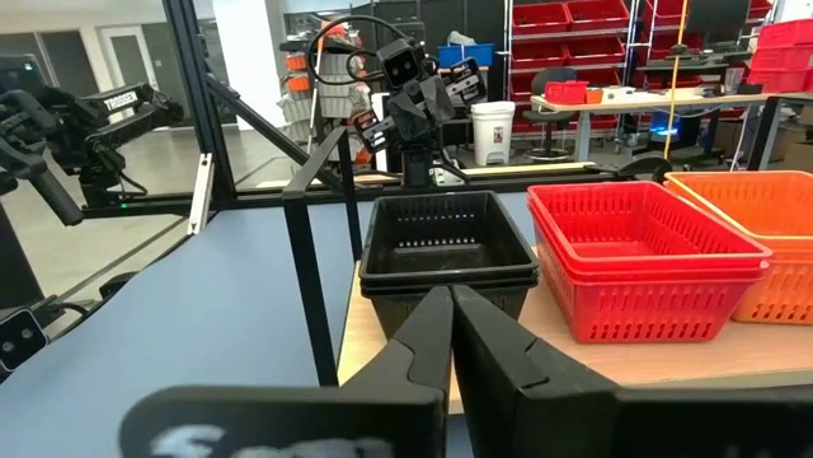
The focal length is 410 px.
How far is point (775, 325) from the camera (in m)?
0.279
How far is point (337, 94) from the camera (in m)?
2.608
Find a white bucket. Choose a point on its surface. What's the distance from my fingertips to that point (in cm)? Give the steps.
Where the fingertips would meet: pixel (448, 301), depth ≈ 10.9 cm
White bucket: pixel (489, 127), depth ≈ 395.9 cm
Forward = object depth - fingertip depth = 395.9 - 10.9 = 385.0 cm
Right of the fingertips ≈ 77.2 cm
Down from the fingertips ≈ -102.0 cm
Total distance = √(forward² + right² + down²) = √(385.0² + 77.2² + (-102.0)²) = 405.7 cm
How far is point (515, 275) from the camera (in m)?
0.248
